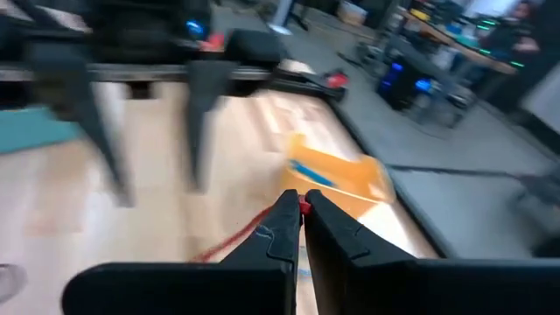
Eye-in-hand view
distance from camera to the spot at pixel (x=191, y=97) (centimeters)?
17 centimeters or so.

Less than 680 centimeters between the lens and the spot at pixel (x=518, y=115)?
yes

What is the distance between the camera and the spot at pixel (x=464, y=99) (centimeters)?
Close to 319 centimeters.

How far is the spot at pixel (x=242, y=251) from where the picture was taken (centimeters)?
The spot at pixel (x=242, y=251) sits about 6 centimeters away.

Which of these two is further from the camera: the spot at pixel (x=404, y=76), the spot at pixel (x=402, y=23)?
That's the spot at pixel (x=402, y=23).

Find the distance between the spot at pixel (x=325, y=176) and the camera. (in centimeters)
Depth: 46 centimeters.

